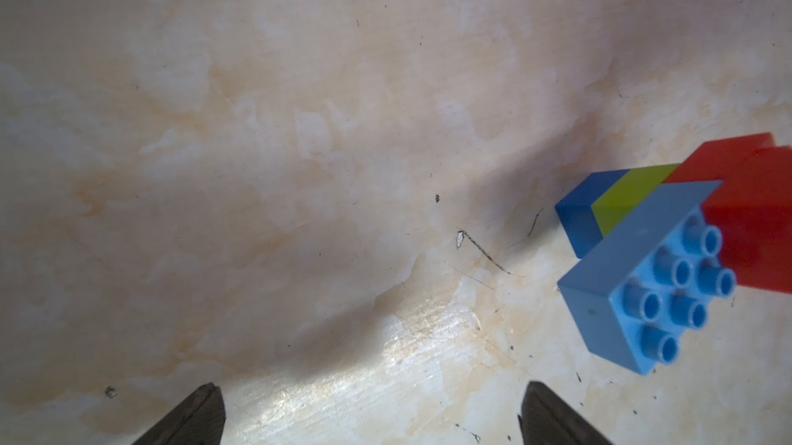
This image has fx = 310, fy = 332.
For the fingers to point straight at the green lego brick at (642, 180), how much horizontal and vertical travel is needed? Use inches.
4.7 inches right and 1.7 inches up
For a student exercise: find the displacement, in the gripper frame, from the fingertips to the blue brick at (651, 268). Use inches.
3.6 inches right, 1.2 inches up and 0.9 inches forward
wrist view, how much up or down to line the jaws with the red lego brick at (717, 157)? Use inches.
2.2 inches up
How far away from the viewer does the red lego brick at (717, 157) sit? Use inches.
4.7 inches
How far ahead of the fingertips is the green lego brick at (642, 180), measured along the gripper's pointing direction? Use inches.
2.6 inches
